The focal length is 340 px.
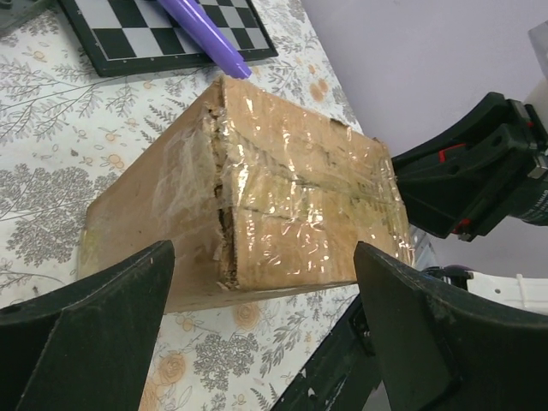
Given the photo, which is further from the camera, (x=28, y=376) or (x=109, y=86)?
(x=109, y=86)

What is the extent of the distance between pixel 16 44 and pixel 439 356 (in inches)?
15.84

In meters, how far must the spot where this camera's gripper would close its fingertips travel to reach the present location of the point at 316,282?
0.034

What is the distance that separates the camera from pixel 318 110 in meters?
0.636

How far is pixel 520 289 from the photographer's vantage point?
17.76 inches

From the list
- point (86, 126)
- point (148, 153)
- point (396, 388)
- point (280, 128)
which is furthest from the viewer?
point (86, 126)

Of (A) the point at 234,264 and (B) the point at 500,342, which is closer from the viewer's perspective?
(B) the point at 500,342

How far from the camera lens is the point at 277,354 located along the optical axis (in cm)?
41.0

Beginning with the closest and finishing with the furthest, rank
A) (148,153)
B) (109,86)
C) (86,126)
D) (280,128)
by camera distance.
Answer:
(280,128) < (148,153) < (86,126) < (109,86)

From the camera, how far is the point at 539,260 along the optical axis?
0.672m

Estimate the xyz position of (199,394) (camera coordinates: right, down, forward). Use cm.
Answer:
(-6.8, 18.4, 33.1)

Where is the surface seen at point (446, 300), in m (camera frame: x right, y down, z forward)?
(0.044, 0.023, 0.082)

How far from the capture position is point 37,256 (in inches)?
10.73

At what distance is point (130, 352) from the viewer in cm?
10.4

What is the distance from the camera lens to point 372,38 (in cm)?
69.8

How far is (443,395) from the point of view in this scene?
7.6 centimetres

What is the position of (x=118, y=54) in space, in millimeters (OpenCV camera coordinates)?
(-158, -164, 353)

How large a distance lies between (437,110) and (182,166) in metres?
0.658

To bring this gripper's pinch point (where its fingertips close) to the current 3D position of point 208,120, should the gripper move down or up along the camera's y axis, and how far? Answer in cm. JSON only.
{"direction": "up", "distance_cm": 6.1}

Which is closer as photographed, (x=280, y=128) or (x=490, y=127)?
(x=280, y=128)

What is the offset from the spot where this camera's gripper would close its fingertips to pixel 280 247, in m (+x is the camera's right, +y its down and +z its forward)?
(0.007, -0.001, 0.003)

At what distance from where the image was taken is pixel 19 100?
0.970 feet

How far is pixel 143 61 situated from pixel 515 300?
0.558m

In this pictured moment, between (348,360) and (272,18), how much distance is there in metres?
0.602

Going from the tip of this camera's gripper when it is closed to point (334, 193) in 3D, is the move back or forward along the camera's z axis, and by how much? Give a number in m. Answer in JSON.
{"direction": "forward", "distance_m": 0.044}

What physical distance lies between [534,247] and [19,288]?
0.840 m

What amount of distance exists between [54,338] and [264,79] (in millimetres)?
537
